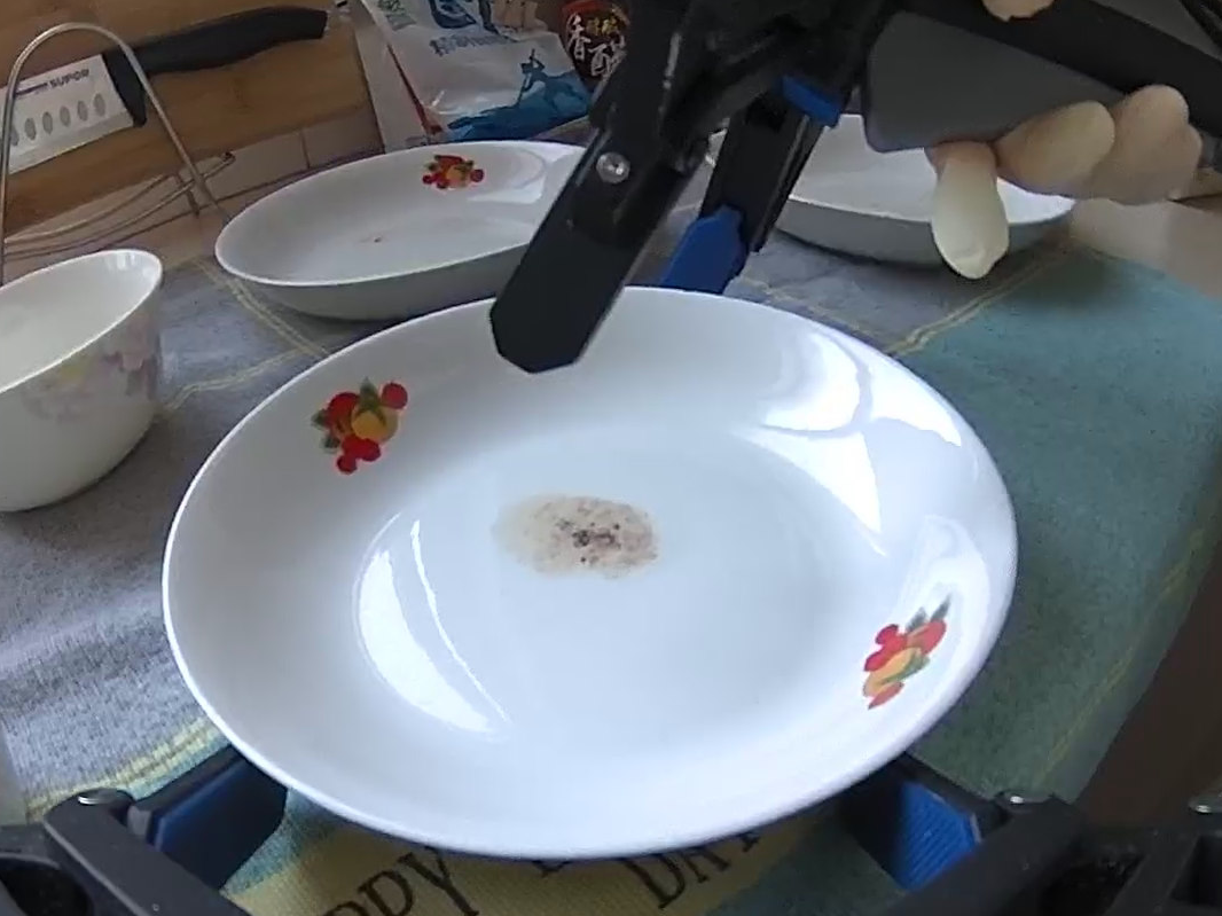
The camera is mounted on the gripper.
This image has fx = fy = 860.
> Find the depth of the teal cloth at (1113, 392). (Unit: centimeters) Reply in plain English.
Relative to the camera, the teal cloth at (1113, 392) sits at a depth of 25.3cm.
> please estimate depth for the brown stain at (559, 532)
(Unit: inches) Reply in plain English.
The brown stain at (559, 532) appears at a camera distance of 8.3in.
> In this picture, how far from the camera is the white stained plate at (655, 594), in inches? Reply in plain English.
The depth of the white stained plate at (655, 594) is 7.5in.
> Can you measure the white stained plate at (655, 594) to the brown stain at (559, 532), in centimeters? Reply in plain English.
The real-world distance between the white stained plate at (655, 594) and the brown stain at (559, 532) is approximately 3.2cm.
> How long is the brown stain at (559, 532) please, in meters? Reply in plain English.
The span of the brown stain at (559, 532) along its longest direction is 0.039m.
